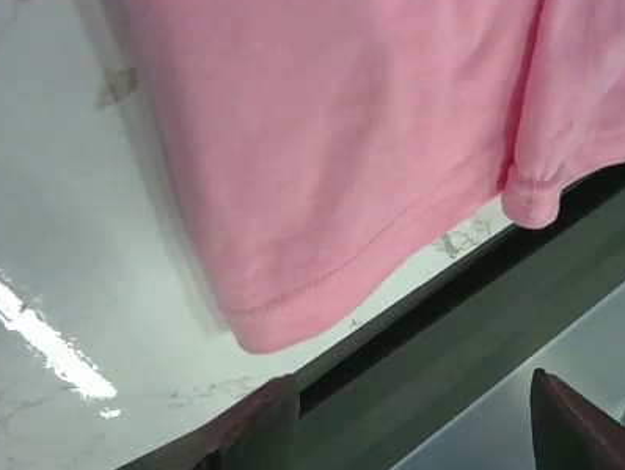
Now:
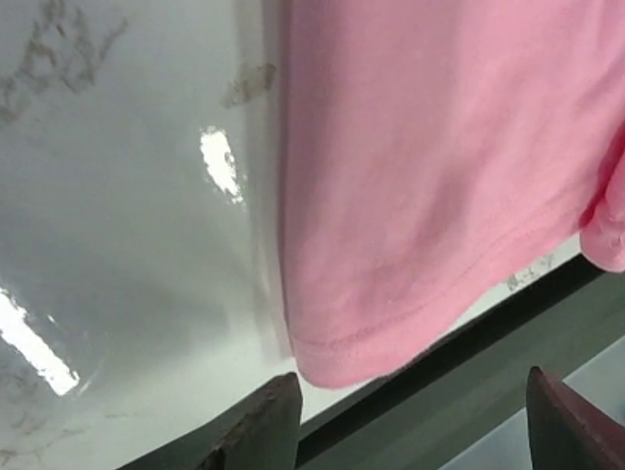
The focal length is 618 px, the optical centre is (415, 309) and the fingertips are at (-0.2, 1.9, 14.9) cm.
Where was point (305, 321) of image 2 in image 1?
[222, 292]
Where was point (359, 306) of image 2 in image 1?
[270, 275]
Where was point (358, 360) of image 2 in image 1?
[283, 325]
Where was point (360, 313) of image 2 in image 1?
[273, 281]
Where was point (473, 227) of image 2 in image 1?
[373, 196]
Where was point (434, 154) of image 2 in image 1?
[308, 132]
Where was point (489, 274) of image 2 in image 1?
[407, 239]
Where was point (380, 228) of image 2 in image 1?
[273, 203]
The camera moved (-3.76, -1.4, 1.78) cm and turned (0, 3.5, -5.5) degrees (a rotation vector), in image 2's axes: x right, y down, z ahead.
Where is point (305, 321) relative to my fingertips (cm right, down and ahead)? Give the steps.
Same point in image 1: (222, 292)
Lens distortion: small
With the camera's turn undone = (222, 292) rotated by (0, -3.5, 5.5) degrees = (182, 271)
Shift in x = 182 − 305 = -123 px
Pixels from centre = 182 − 415 = -233 px
Depth = (focal length × move right − pixels from centre × move ahead) / shift = (618 × (-3.76) − (-233) × 1.78) / (-123) = (-2323.68 − (-414.74)) / (-123) = -1908.94 / (-123) = 15.5 cm
Right of the camera = (x − centre x) × depth / focal length = (305 − 415) × 15.5 / 618 = -2.8 cm
Down from the camera = (y − centre y) × depth / focal length = (321 − 309) × 15.5 / 618 = 0.3 cm
From the fingertips = (right, down, depth) − fingertips = (-2.8, 0.3, 15.5) − (-0.2, 1.9, 14.9) = (-2.6, -1.6, 0.6) cm
Would the fingertips close on that exact spot? maybe
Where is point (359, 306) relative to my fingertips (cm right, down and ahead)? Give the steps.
Same point in image 1: (270, 275)
Lens distortion: small
With the camera's turn undone = (270, 275) rotated by (0, -3.5, 5.5) degrees = (234, 259)
Shift in x = 234 − 359 = -125 px
Pixels from centre = 234 − 415 = -181 px
Depth = (focal length × move right − pixels from centre × move ahead) / shift = (618 × (-3.76) − (-181) × 1.78) / (-125) = (-2323.68 − (-322.18)) / (-125) = -2001.5 / (-125) = 16.0 cm
Right of the camera = (x − centre x) × depth / focal length = (359 − 415) × 16.0 / 618 = -1.4 cm
Down from the camera = (y − centre y) × depth / focal length = (306 − 309) × 16.0 / 618 = -0.1 cm
From the fingertips = (right, down, depth) − fingertips = (-1.4, -0.1, 16.0) − (-0.2, 1.9, 14.9) = (-1.2, -2.0, 1.1) cm
Would the fingertips close on that exact spot? no
